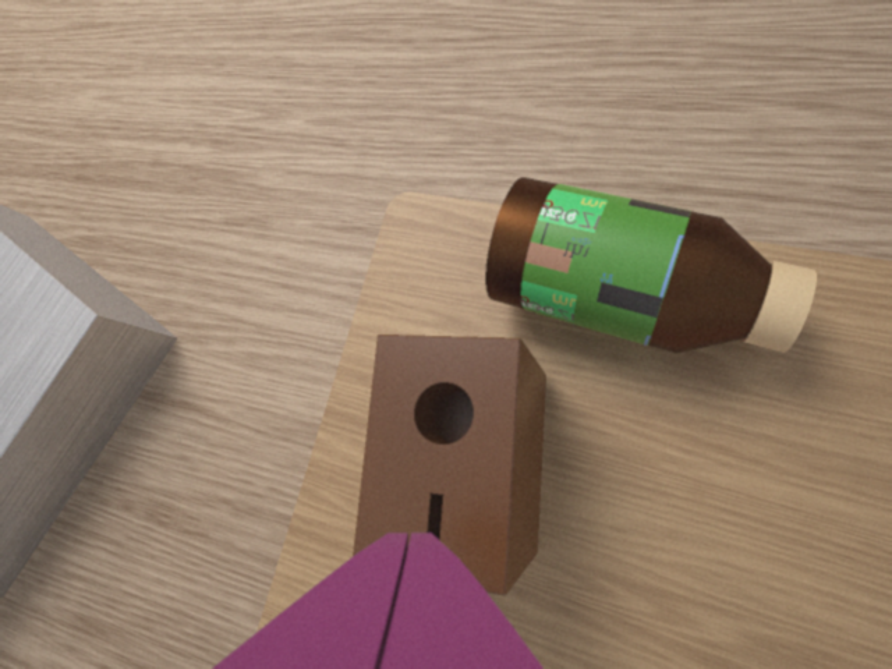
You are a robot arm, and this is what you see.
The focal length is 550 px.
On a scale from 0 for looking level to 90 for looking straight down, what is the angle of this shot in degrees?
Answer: ~70°
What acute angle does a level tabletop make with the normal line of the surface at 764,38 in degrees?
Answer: ~90°
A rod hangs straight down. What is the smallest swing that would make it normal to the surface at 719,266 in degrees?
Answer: ~31°
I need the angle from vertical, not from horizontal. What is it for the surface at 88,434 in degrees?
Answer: ~0°
